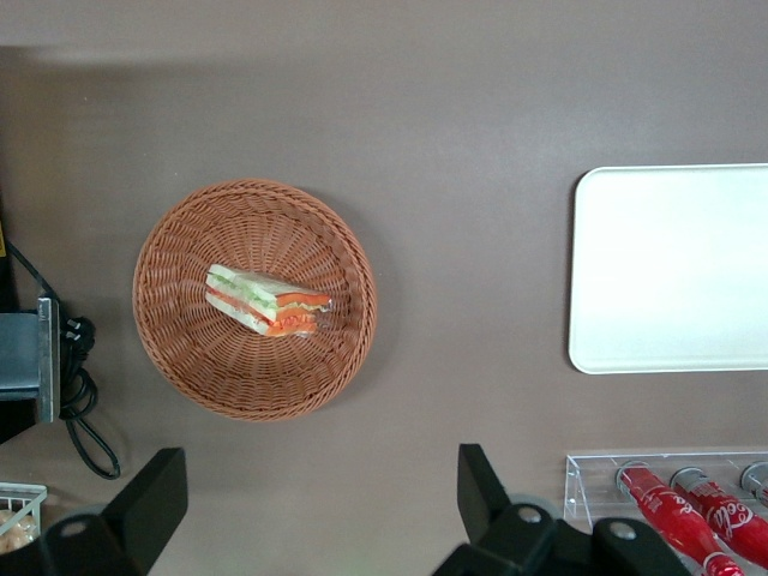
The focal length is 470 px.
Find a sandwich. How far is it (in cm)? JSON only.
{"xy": [273, 306], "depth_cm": 51.8}
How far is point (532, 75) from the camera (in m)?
0.571
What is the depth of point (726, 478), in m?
0.640
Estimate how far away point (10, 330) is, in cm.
54.7
